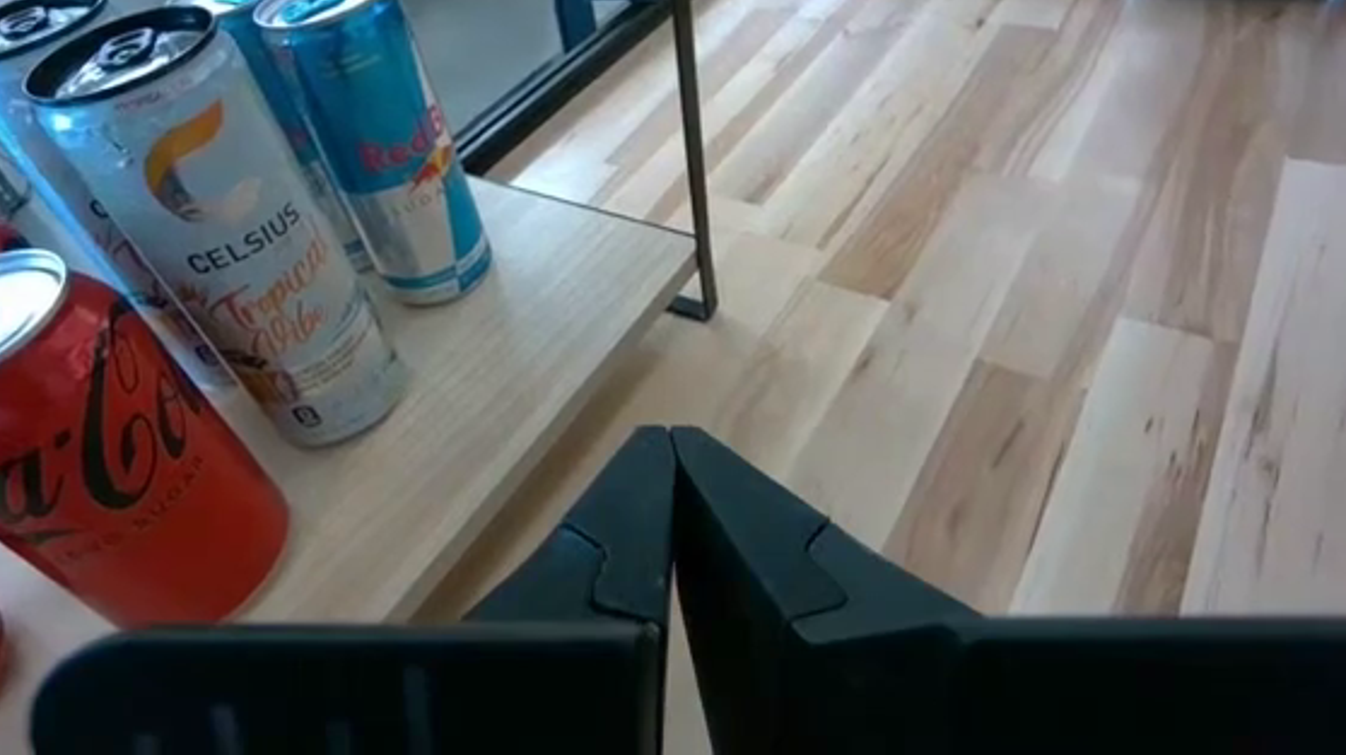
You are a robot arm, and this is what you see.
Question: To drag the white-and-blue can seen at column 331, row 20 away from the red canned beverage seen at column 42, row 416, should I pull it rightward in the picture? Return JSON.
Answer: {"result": "yes"}

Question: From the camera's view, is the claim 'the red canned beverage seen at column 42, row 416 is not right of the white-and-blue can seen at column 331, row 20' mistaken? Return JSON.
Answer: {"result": "no"}

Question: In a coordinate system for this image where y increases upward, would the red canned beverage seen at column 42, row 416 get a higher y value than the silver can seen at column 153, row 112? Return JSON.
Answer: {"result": "no"}

